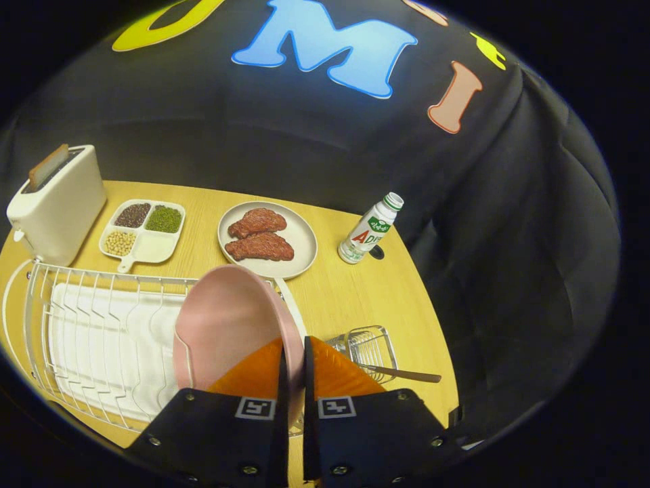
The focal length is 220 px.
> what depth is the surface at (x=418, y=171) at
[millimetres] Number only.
609
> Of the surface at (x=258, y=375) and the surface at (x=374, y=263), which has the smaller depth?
surface at (x=258, y=375)
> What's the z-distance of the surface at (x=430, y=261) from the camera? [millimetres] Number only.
850
